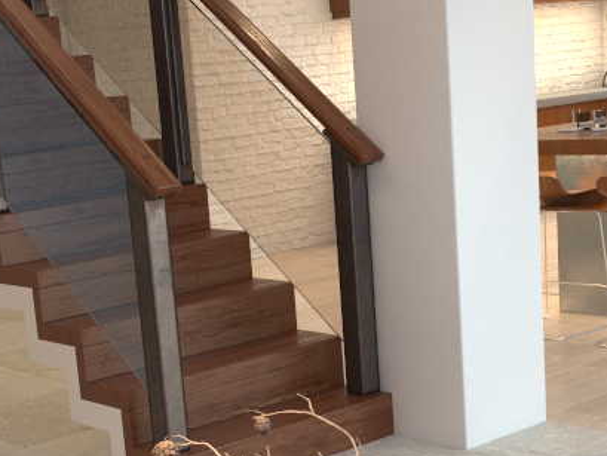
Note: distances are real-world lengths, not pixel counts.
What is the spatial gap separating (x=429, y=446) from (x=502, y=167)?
101 centimetres

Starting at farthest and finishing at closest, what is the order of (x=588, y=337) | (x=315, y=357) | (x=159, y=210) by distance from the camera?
(x=588, y=337) → (x=315, y=357) → (x=159, y=210)

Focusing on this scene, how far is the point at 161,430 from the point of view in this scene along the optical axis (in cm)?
417

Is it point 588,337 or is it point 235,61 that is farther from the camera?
point 588,337

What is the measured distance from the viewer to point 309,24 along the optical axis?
974 cm

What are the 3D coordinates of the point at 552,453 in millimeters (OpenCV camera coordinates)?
(851, 774, 4435)

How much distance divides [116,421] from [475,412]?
1260 millimetres

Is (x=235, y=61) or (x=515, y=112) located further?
(x=235, y=61)

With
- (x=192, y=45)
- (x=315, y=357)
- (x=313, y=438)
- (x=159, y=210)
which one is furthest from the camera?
(x=192, y=45)

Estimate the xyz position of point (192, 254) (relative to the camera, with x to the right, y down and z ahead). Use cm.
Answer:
(-44, 11, 507)

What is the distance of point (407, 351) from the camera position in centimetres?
469

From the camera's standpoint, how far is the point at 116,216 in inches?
167

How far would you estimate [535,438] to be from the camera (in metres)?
4.62

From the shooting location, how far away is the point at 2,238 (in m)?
4.78

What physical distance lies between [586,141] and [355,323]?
1.87 m

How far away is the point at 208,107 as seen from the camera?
5.25 metres

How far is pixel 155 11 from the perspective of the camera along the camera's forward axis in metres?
5.36

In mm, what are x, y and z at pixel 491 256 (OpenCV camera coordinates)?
(652, 104, 4574)

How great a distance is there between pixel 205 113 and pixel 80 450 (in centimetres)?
144

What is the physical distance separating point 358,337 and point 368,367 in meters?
0.12

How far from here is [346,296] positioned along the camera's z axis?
4.75 meters

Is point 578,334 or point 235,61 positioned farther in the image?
point 578,334

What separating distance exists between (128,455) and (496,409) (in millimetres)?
1325
